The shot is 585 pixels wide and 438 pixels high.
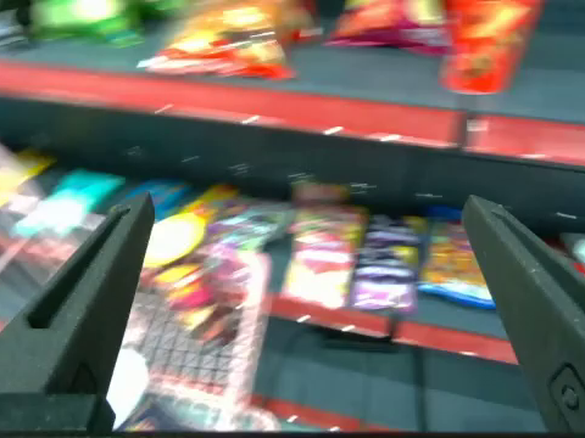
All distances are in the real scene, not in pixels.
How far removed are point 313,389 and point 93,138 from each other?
2.738ft

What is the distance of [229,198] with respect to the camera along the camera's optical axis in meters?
0.947

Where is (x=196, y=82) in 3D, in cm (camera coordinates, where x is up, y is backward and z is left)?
(16.6, -48.2, 11.6)

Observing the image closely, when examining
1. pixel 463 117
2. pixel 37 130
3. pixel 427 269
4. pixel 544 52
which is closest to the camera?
pixel 463 117

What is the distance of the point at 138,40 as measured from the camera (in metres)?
0.582

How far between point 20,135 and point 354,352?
1039 millimetres

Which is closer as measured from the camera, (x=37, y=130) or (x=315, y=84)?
(x=315, y=84)

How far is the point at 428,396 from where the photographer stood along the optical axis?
1016 millimetres

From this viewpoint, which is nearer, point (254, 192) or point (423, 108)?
point (423, 108)

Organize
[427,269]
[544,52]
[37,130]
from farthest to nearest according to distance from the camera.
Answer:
[37,130], [427,269], [544,52]

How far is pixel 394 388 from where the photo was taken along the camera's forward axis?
1.025 metres

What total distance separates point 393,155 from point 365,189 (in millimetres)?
108

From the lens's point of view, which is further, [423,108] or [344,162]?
[344,162]

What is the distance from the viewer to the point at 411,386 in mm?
1030

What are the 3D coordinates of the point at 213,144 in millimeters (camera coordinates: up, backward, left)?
(168, -896, 177)

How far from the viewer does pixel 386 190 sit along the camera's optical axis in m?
0.895

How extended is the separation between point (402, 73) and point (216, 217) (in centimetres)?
52.7

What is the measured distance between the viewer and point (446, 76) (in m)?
0.487

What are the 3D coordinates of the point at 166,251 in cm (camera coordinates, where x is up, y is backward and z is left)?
(-3.5, -42.2, 13.5)

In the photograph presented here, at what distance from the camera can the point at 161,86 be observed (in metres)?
0.495

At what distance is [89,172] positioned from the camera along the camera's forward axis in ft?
3.297

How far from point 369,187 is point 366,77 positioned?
43.5 cm

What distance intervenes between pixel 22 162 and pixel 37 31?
0.534 m
